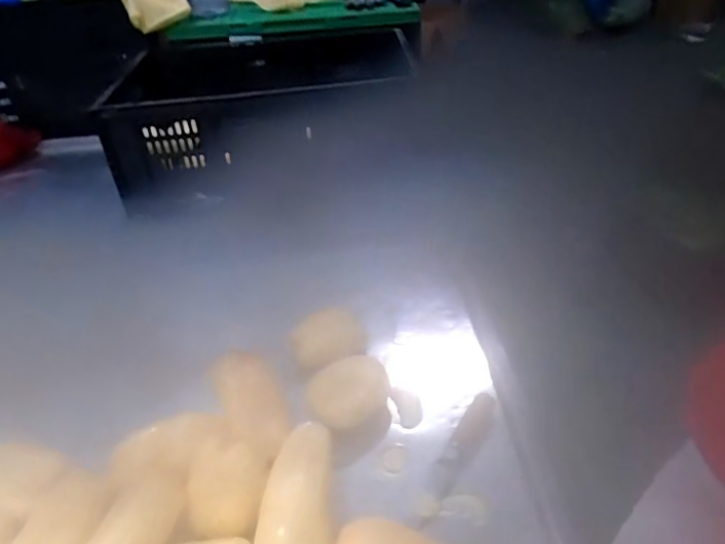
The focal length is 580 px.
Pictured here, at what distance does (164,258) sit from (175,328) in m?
0.153

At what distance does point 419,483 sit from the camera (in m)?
0.640

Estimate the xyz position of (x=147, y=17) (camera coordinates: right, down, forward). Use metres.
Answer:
(-0.390, -0.460, 1.042)

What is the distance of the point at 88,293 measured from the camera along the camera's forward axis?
1.080m

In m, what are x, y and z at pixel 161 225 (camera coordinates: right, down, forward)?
(-0.362, -0.084, 1.039)

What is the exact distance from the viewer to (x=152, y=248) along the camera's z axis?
1060 millimetres

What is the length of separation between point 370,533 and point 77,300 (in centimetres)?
79.4

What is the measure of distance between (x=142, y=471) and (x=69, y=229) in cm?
60.7

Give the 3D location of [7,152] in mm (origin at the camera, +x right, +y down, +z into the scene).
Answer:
(-728, -245, 1180)

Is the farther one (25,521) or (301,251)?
(301,251)

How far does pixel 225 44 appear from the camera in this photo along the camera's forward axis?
43.01 inches

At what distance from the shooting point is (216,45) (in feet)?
3.583

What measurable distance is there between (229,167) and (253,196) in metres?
0.066

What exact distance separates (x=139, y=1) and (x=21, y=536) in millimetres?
881

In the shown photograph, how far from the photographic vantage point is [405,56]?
104.6 cm

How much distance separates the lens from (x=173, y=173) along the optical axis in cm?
99.2

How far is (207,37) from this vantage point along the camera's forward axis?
107.4 centimetres

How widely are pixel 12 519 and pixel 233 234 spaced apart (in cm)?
58.7

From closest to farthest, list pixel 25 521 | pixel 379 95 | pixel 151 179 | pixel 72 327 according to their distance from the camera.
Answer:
pixel 25 521 < pixel 379 95 < pixel 151 179 < pixel 72 327

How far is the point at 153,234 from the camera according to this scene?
1048 mm

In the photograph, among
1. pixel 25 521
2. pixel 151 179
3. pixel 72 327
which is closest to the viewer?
pixel 25 521

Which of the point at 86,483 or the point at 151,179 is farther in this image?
the point at 151,179
